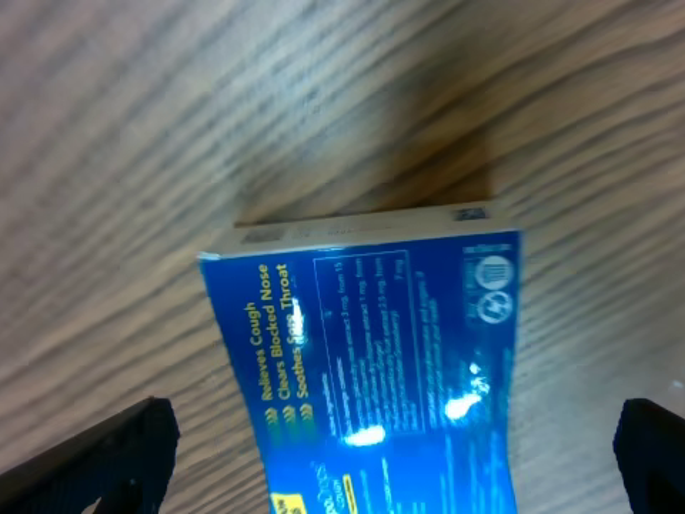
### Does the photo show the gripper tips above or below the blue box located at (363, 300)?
The gripper tips appear below the blue box located at (363, 300) in the photo.

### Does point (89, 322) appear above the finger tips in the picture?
Yes.

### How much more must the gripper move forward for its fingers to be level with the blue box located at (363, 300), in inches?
That'd be 1.3 in.

